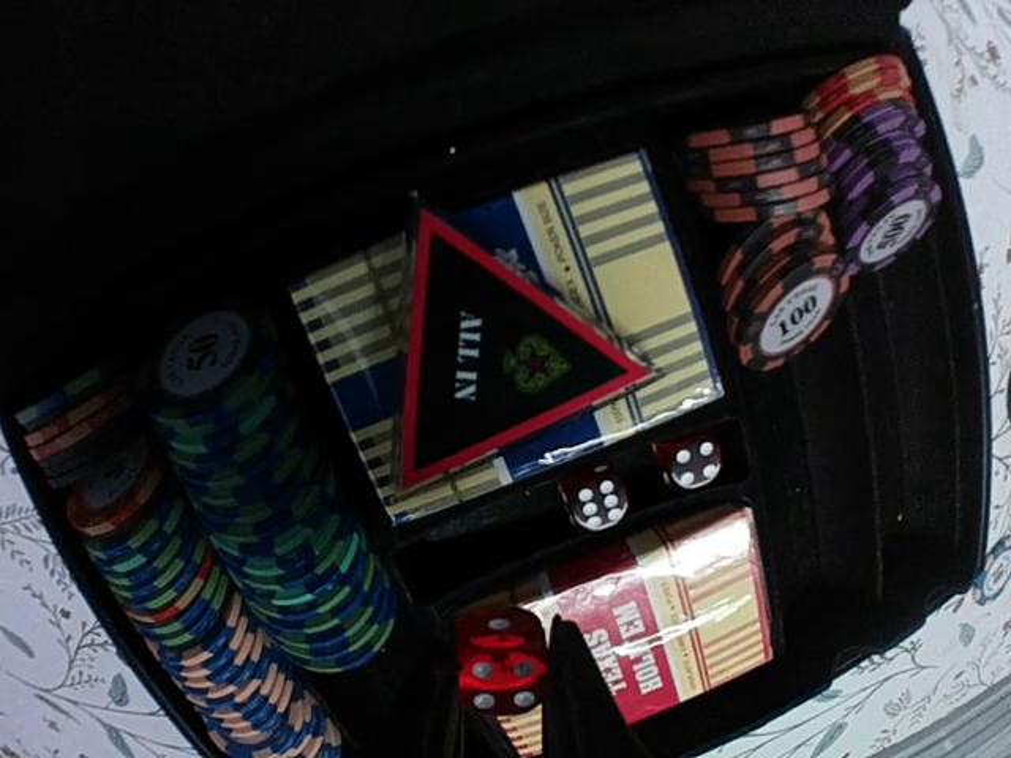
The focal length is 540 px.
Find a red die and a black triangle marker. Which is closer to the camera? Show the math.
Red die: at (506, 656), depth: about 7.9 cm
Black triangle marker: at (490, 348), depth: about 11.4 cm
Comparison: 7.9 < 11.4
Closer to the camera: red die
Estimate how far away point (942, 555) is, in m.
0.152
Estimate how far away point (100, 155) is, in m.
0.084
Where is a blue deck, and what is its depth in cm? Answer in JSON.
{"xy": [632, 261], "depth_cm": 12.3}
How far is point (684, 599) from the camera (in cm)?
13.9
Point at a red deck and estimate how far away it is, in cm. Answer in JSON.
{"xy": [680, 608], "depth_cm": 13.9}
